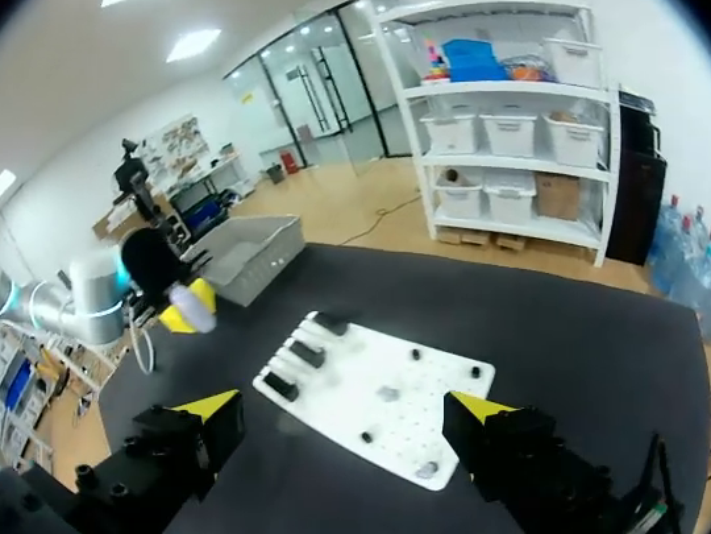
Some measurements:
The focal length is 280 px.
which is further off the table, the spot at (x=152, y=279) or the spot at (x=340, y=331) The spot at (x=152, y=279)
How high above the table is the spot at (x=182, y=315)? 18.9 centimeters
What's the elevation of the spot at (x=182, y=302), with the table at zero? 20.0 centimeters
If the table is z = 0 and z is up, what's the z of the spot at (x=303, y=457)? 0.0 centimeters
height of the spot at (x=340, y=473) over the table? 0.0 centimeters
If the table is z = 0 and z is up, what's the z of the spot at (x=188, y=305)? 19.5 centimeters
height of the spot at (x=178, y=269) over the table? 19.8 centimeters
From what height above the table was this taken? 30.2 centimeters
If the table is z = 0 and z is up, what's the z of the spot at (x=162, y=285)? 19.8 centimeters
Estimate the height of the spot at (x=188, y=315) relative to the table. 18.9 centimeters
